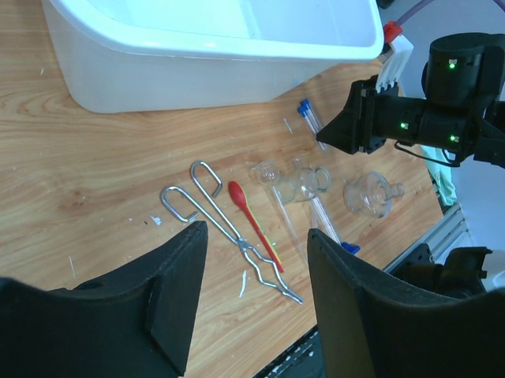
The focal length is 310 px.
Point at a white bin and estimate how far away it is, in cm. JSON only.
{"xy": [130, 78], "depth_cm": 25.6}
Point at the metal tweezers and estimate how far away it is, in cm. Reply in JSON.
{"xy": [242, 244], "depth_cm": 40.4}
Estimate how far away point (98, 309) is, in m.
0.049
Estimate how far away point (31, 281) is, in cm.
27.8
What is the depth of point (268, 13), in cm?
44.6
